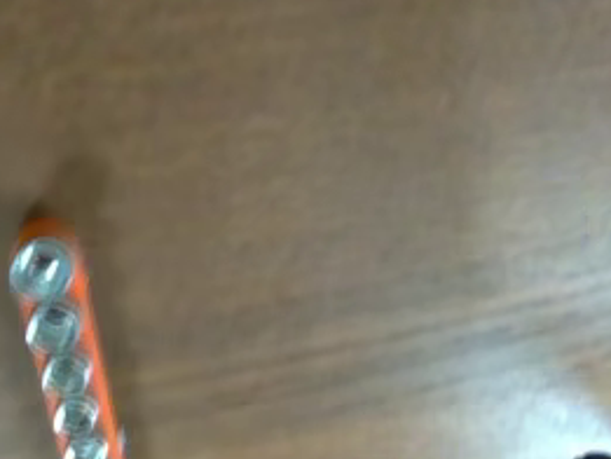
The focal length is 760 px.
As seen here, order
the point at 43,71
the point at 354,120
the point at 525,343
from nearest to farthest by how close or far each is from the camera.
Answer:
the point at 43,71 < the point at 354,120 < the point at 525,343

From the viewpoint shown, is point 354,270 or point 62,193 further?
point 354,270

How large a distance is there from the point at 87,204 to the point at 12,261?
2.9 centimetres

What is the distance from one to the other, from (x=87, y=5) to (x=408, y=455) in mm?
172

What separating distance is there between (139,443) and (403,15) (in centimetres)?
14.9

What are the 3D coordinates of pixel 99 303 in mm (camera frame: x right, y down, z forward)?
(-60, 21, 216)

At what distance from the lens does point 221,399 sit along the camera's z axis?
0.23 metres

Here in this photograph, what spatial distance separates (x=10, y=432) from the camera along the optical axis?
221 mm

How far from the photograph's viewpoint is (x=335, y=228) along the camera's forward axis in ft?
0.74

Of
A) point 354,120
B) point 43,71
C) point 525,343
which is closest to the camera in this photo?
point 43,71

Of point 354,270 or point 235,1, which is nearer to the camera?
point 235,1

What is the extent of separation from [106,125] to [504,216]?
0.12 m

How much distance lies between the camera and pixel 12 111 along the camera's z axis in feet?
0.64

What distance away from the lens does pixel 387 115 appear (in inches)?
8.64

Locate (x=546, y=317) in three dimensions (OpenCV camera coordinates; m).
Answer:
(0.075, 0.028, 0.252)

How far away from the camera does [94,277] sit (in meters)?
0.21

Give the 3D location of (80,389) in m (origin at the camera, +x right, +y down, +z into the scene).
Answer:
(-0.061, 0.043, 0.200)

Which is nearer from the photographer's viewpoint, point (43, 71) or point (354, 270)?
point (43, 71)

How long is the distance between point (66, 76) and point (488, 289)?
14.1 cm

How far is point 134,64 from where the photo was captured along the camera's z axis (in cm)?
19.8

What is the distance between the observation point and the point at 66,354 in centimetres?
19.7

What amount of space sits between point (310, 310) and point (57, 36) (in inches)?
4.22

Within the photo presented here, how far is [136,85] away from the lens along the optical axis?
200 mm
